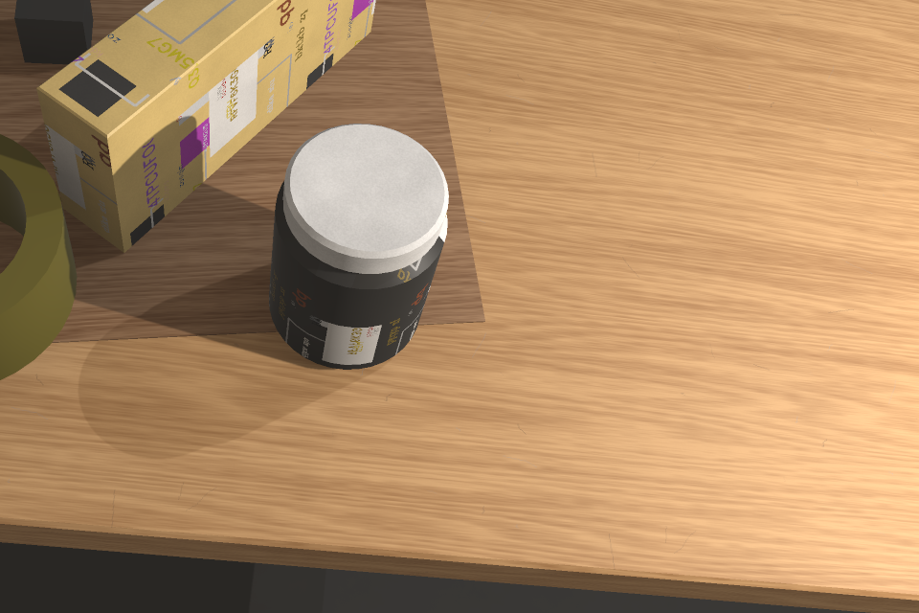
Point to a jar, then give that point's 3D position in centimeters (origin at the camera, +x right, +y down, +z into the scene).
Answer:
(355,244), at (-3.9, -2.3, 40.2)

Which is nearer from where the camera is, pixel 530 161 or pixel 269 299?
pixel 269 299

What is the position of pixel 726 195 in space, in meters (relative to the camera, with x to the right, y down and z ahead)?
(0.143, -0.059, 0.577)

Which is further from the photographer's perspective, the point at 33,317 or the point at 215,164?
the point at 215,164

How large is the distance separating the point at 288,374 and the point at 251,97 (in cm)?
13.4

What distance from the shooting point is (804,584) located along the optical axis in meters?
0.47

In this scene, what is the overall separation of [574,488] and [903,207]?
26.7 cm

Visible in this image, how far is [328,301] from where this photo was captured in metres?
0.43

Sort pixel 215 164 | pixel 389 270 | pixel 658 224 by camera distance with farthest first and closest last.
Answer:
pixel 658 224
pixel 215 164
pixel 389 270

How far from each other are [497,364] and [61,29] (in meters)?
0.26

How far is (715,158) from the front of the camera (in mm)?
589

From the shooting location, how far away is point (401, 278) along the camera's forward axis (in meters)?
0.42

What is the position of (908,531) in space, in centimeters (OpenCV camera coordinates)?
(20.8, 10.4, 49.8)

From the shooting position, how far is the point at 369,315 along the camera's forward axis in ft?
1.43

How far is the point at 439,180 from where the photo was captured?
1.393 feet

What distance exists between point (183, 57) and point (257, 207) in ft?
0.30

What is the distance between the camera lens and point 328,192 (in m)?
0.41

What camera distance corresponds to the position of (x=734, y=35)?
0.64m
